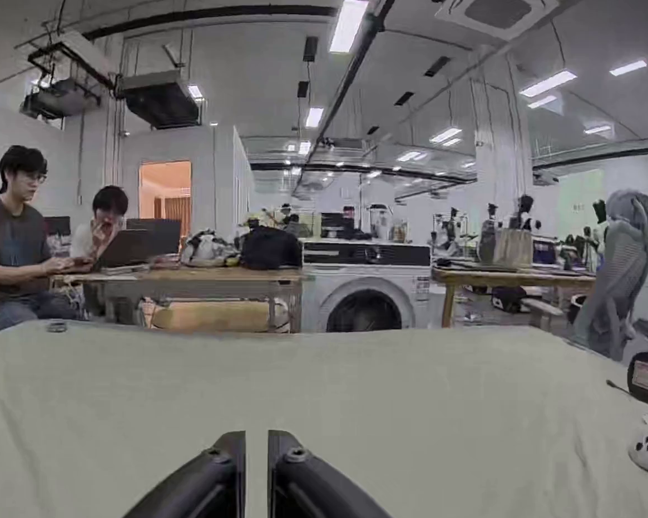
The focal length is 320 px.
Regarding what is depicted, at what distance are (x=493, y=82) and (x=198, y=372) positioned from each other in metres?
7.744

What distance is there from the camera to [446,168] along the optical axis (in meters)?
8.123

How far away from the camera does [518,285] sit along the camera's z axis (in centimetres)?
144.6

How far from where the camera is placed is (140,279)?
0.965 meters

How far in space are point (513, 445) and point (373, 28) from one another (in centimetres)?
454.6

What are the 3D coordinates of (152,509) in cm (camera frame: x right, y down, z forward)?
(-3.7, 5.9, 5.0)

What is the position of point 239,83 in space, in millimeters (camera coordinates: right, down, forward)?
(-1755, -4169, 6580)

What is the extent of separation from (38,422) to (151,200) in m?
6.264

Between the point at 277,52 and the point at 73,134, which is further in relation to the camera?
the point at 277,52

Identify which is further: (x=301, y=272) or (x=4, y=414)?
(x=301, y=272)

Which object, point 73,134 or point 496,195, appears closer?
point 73,134

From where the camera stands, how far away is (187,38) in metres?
5.000

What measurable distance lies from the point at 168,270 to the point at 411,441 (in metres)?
1.032

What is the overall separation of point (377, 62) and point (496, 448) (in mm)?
8117

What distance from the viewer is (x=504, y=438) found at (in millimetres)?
421

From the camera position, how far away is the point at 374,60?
664.6 centimetres

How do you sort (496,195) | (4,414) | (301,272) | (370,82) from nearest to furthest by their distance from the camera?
(4,414) < (301,272) < (496,195) < (370,82)

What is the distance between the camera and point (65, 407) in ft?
1.212

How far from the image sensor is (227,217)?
19.689ft

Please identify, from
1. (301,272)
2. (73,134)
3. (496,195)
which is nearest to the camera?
(301,272)

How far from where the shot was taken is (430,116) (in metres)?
7.644

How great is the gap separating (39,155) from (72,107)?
15.882 feet

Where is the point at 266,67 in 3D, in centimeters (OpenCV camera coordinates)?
(-110.0, -447.8, 648.7)
